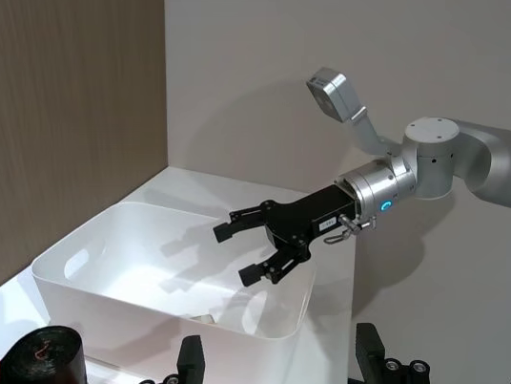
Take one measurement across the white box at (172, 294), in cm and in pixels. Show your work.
Real size: about 31.7 cm
Edges: (34, 259), (299, 327)
Size in the image = sqrt((299 - 34)^2 + (327 - 259)^2) = 274 px
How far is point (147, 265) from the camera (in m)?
0.579
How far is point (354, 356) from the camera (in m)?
1.103
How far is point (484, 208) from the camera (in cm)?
84.7
